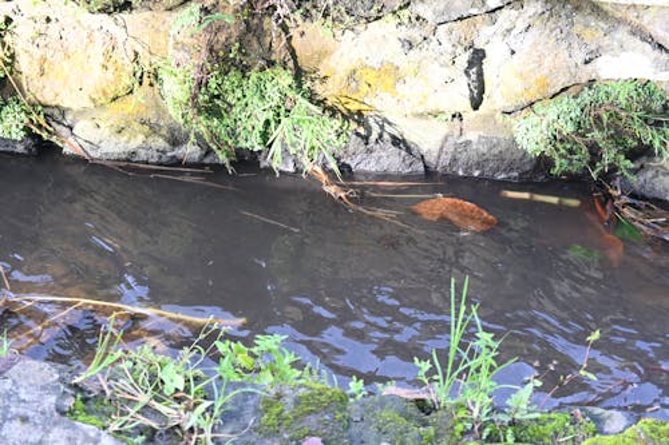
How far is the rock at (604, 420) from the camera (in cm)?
208.0
